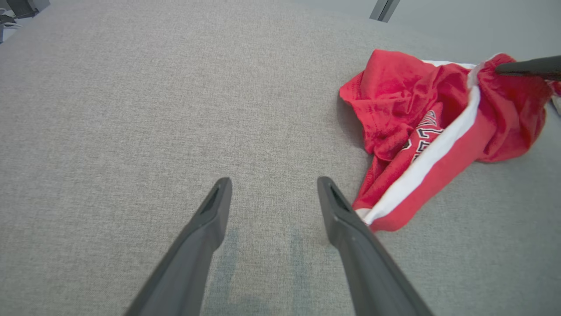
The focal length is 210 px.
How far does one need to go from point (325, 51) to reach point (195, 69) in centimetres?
16.4

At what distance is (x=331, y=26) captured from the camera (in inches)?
12.74

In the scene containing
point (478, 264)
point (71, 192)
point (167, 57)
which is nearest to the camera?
point (71, 192)

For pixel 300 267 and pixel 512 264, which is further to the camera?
pixel 512 264

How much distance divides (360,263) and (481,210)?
225 millimetres

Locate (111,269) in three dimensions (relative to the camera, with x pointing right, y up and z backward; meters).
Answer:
(-0.112, -0.067, -0.136)

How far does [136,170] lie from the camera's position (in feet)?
0.541

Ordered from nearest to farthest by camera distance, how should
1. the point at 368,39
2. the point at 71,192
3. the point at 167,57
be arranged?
the point at 71,192
the point at 167,57
the point at 368,39

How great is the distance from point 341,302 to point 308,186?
87 millimetres

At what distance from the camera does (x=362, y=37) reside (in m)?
0.319

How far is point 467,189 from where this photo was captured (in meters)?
0.212

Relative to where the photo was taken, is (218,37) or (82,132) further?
(218,37)

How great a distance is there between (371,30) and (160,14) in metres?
0.311

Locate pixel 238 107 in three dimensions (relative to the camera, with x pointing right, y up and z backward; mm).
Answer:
(-42, 57, -206)

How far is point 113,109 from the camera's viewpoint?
0.611ft

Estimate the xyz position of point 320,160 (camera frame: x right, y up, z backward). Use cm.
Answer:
(3.5, 0.6, -19.5)

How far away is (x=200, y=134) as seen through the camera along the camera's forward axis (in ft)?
0.613

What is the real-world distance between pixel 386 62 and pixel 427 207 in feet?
0.481

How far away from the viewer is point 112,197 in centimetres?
15.4

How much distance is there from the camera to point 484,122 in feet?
0.636

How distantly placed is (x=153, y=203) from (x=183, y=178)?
28mm

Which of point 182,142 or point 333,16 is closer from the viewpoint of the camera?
point 182,142

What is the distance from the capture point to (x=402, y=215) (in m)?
0.153
